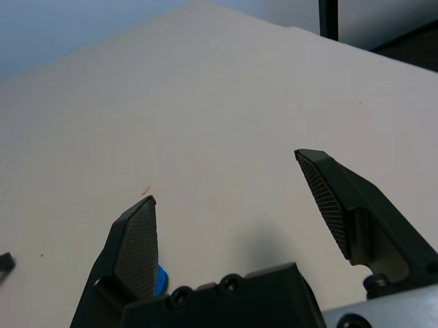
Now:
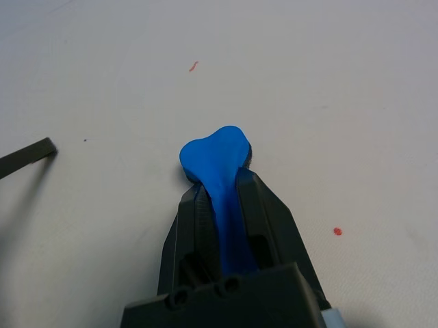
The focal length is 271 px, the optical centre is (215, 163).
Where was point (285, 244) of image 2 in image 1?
on the gripper
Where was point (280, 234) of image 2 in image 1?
on the gripper
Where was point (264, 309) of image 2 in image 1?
on the gripper
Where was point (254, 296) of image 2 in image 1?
on the gripper
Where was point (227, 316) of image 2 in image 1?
on the gripper
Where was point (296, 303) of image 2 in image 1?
on the gripper
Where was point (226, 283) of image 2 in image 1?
on the gripper
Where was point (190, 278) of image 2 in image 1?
on the gripper
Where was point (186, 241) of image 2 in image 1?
on the gripper
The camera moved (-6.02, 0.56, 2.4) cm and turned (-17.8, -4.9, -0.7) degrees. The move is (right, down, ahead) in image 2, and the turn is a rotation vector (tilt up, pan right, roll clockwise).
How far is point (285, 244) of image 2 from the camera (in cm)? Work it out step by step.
Match in image 1: it moves with the camera, so can't triangulate
Depth by eye ≈ 8.0 cm
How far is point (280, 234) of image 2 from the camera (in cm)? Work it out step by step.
Match in image 1: it moves with the camera, so can't triangulate
Depth by eye ≈ 8.3 cm
